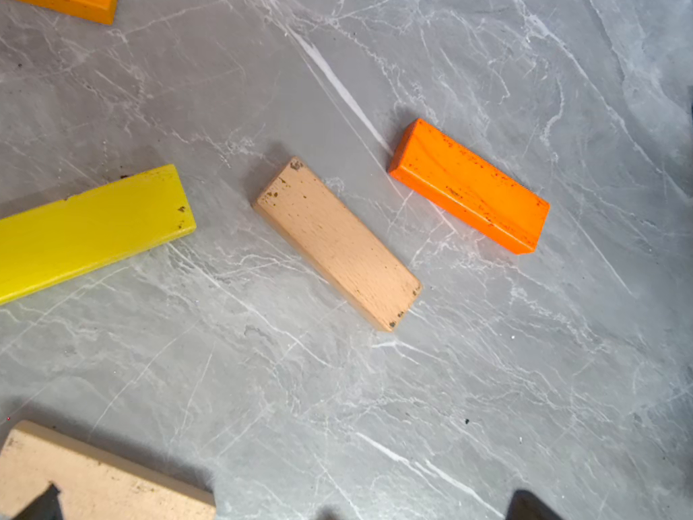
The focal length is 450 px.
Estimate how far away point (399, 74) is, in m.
0.249
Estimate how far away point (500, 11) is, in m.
0.270
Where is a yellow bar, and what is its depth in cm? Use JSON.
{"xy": [67, 238], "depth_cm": 18.8}
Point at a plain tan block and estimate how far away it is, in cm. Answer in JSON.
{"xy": [134, 513], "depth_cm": 18.5}
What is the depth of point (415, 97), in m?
0.251
